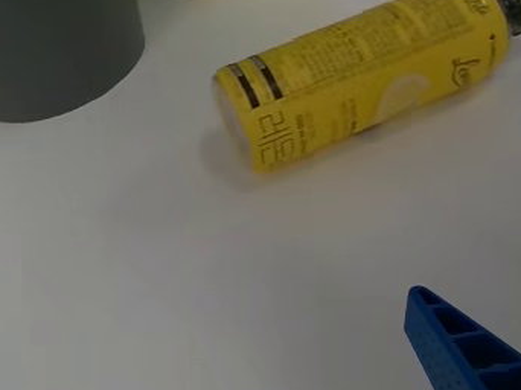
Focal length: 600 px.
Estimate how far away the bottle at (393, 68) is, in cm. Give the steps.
Real size ≈ 6.3 cm
Endpoints: (370, 10), (410, 111)
Apparent size = √((410 - 370)² + (111 - 10)²) = 109 px
Distance = focal length · real size / apparent size = 600 · 6.3 / 109 = 34.7 cm
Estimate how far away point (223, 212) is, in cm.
33.9
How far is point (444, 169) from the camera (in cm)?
31.9
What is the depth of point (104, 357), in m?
0.288
